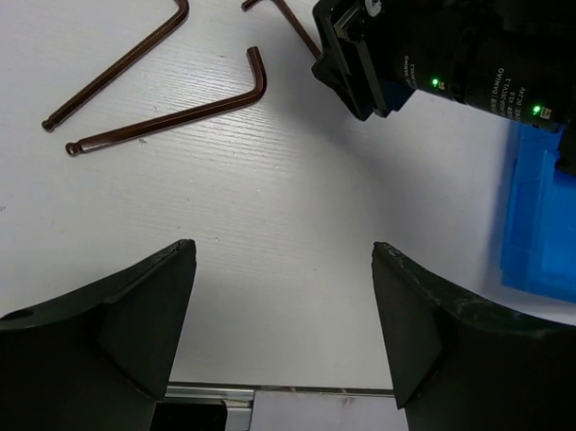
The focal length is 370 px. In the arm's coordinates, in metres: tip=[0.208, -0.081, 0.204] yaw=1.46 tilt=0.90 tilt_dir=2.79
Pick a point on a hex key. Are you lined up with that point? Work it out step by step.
Hex key: at (120, 66)
Spot straight below the gripper: (229, 222)
Gap right in the image ≈ -0.090 m
Gap up in the image ≈ 0.129 m
Image right, in the arm's axes = (cos(yaw), sin(yaw)) = (cos(1.46), sin(1.46)) = (0.111, 0.994)
Image up, in the arm's axes = (-sin(yaw), cos(yaw)) = (-0.994, 0.111)
Move = gap right × image right + gap up × image up = -0.090 × (0.111, 0.994) + 0.129 × (-0.994, 0.111) = (-0.138, -0.075) m
New position = tip + move = (0.208, -0.081) + (-0.138, -0.075) = (0.070, -0.156) m
Distance to move = √((-0.138)² + (-0.075)²) = 0.157 m
Lined up (within 0.02 m)? 0.157 ≥ 0.02, so no
